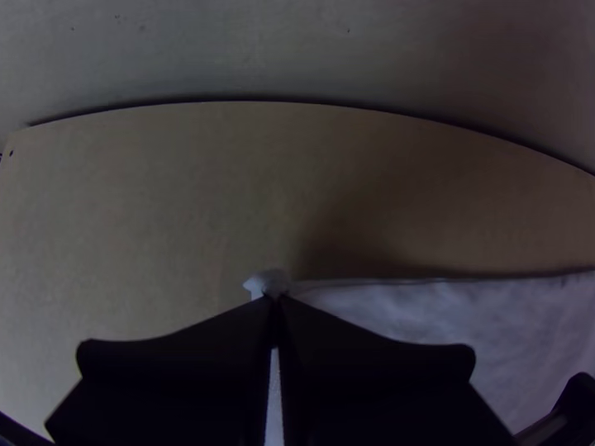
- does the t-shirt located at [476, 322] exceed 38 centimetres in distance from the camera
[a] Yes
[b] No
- [b] No
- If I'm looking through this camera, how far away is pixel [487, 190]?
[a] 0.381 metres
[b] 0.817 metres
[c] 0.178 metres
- [c] 0.178 metres
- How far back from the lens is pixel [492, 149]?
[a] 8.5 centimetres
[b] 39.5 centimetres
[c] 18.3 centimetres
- [c] 18.3 centimetres
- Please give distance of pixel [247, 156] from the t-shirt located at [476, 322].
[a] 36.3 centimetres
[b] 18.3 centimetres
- [b] 18.3 centimetres
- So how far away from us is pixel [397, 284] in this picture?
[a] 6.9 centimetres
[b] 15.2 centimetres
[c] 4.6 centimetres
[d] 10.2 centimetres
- [b] 15.2 centimetres
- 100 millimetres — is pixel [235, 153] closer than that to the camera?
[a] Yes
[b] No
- [b] No
